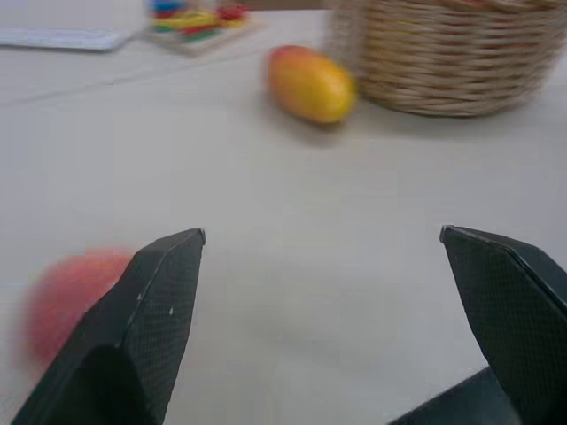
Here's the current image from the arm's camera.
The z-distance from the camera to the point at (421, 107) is 0.293 metres.
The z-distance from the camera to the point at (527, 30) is 0.240 metres.
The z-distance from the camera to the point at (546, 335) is 0.062 metres.
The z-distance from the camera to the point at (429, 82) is 0.278 metres.
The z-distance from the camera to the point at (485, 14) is 0.237 metres.
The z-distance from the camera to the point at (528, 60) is 0.263 metres.
